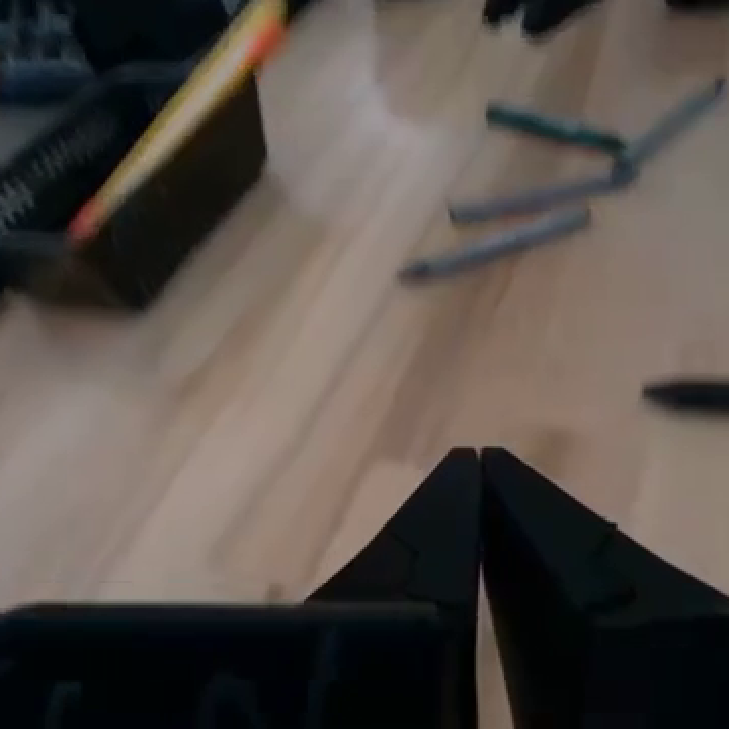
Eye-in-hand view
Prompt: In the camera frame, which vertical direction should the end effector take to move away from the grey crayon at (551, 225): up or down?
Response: down

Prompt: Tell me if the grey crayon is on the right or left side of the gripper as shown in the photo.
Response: right

